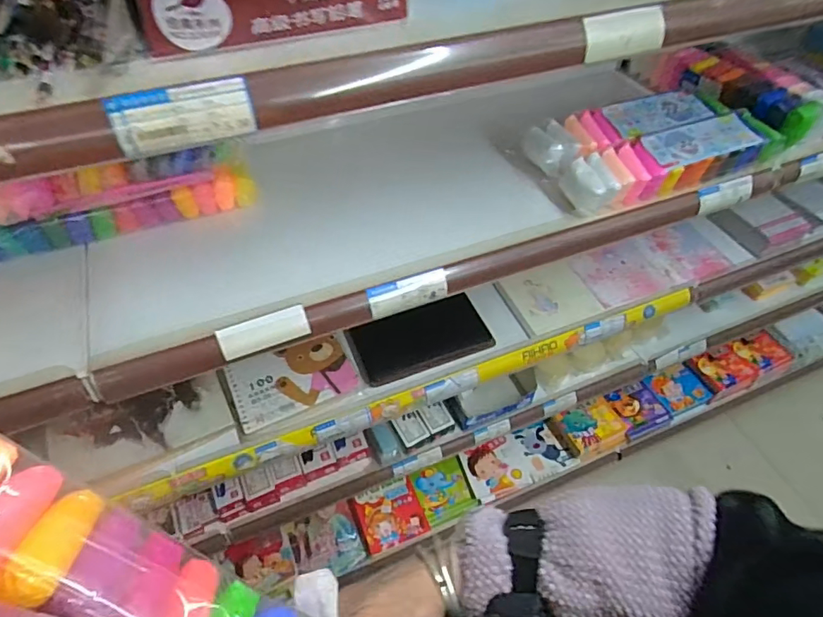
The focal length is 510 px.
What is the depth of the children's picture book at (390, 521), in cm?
115.0
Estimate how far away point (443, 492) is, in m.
1.196
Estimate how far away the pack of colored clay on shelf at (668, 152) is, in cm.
68.2
